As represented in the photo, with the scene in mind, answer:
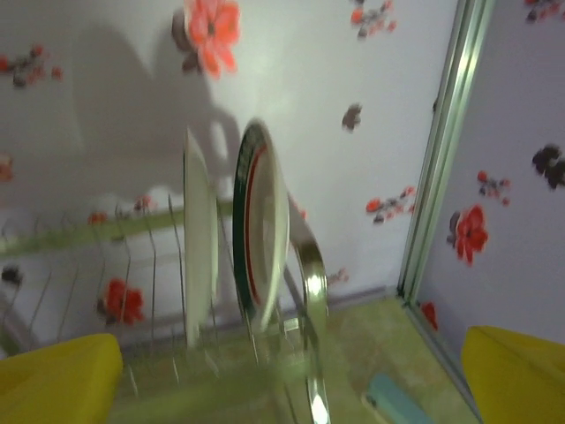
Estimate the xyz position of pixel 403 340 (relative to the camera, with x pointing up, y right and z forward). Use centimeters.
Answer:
(-25.2, 23.3, 67.5)

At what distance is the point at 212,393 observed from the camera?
0.856 ft

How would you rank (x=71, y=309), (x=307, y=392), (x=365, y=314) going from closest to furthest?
(x=307, y=392), (x=71, y=309), (x=365, y=314)

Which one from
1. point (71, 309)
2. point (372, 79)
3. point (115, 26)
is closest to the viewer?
point (115, 26)

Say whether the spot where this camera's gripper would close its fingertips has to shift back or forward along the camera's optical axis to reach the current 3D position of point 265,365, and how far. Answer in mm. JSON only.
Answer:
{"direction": "forward", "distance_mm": 172}

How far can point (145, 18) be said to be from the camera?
0.41 meters

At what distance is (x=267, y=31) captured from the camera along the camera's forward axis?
451 millimetres

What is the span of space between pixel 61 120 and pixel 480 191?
62.7 cm

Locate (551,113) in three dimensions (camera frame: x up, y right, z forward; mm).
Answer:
(123, 331, 423)

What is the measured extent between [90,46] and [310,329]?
41.3 centimetres

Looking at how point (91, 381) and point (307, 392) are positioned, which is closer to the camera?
point (91, 381)

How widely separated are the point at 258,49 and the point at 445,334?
657 mm

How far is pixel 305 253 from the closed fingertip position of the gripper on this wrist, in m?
0.20

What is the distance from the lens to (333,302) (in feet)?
2.53

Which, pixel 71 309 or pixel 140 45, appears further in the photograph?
pixel 71 309

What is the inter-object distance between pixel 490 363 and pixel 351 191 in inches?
21.95

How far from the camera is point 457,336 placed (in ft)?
2.23

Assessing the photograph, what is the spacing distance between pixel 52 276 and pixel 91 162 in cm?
22.6

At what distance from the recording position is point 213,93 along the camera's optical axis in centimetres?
47.7

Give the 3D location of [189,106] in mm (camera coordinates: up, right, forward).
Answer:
(148, -133, 478)

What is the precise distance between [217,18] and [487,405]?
0.47 meters

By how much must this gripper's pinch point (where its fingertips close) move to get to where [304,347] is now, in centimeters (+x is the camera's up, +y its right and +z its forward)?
(-7.4, 1.4, 18.8)

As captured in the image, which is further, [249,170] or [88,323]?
[88,323]

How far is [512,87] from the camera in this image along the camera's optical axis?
46.6cm

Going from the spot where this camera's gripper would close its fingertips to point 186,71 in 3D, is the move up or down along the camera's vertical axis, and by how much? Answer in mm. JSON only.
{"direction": "up", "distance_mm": 223}

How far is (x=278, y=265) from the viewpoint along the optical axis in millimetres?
245

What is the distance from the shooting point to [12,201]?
0.49 meters
